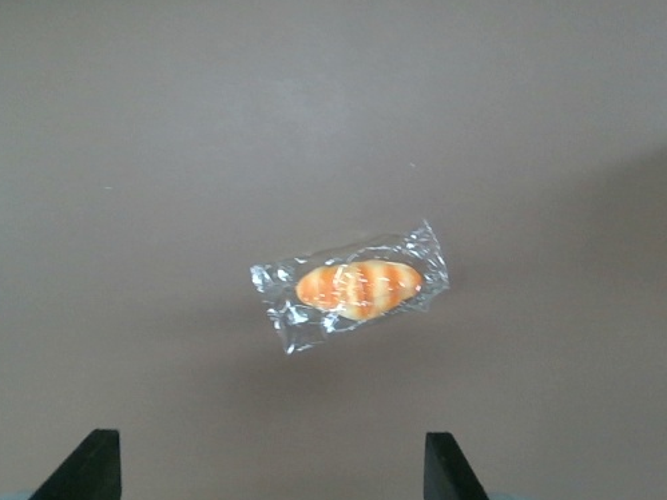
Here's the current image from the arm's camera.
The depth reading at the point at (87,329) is 583 mm.
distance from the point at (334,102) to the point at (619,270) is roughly 369 mm
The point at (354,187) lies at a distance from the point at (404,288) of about 122 mm.
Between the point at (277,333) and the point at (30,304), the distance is 287 mm.
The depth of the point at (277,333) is 591 mm.
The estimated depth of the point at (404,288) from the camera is 566 mm.
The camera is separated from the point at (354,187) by 573 mm.
